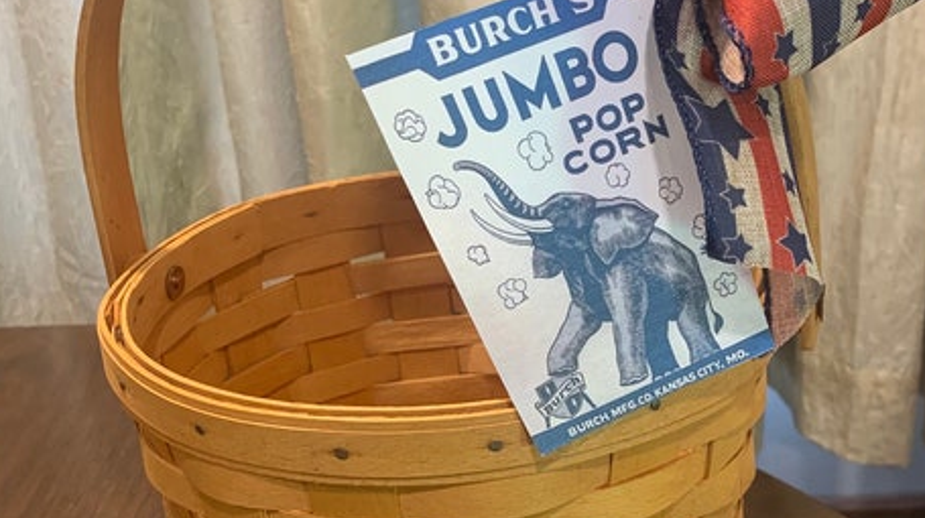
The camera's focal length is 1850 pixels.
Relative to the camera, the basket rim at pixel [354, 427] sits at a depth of 557 millimetres.
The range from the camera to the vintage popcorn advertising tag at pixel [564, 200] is 585 millimetres.
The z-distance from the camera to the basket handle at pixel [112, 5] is 696 millimetres.
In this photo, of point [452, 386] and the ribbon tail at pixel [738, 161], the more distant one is point [452, 386].
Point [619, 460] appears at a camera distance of 585 millimetres.
